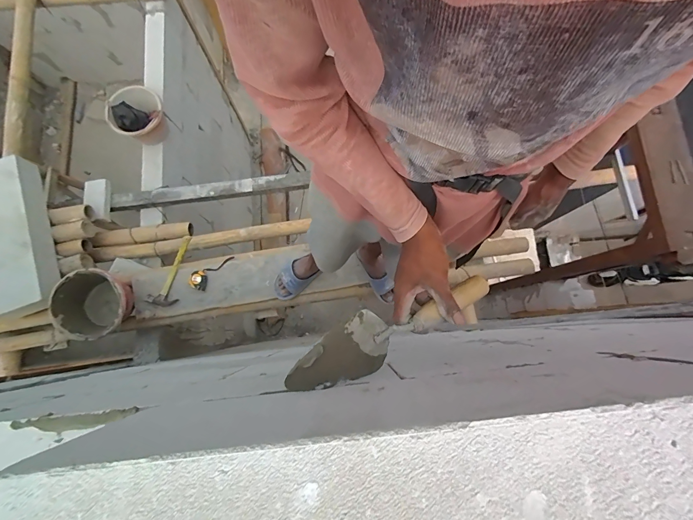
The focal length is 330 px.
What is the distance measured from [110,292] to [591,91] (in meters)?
1.454

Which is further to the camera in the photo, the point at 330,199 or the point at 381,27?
the point at 330,199

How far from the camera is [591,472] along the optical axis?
0.220m

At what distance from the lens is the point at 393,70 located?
0.255m

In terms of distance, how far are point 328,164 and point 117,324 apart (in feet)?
3.572

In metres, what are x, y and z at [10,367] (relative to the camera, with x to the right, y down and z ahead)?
(-1.211, 0.387, 1.189)

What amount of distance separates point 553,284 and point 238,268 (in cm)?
134.5

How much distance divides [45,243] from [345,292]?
1.126 m

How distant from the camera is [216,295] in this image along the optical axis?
124.7 centimetres

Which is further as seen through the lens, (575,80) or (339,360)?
(339,360)

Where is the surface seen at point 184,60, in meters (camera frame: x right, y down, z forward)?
(-0.885, -1.091, 1.805)

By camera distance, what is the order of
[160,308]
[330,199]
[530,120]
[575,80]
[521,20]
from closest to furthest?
[521,20]
[575,80]
[530,120]
[330,199]
[160,308]

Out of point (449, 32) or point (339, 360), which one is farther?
point (339, 360)

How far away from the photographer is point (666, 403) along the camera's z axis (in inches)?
9.02

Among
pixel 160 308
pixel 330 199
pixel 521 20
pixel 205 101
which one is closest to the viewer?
pixel 521 20

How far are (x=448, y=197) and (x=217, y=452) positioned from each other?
0.374 metres

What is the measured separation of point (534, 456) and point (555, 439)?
0.061 feet

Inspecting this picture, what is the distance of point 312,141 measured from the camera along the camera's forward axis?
37.1 centimetres

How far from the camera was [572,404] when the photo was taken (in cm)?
23.7

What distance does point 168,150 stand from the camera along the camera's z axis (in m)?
1.578

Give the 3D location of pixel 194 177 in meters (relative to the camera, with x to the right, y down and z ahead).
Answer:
(-0.850, -0.465, 1.852)

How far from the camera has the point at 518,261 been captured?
4.424 feet

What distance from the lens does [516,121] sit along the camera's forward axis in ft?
0.809
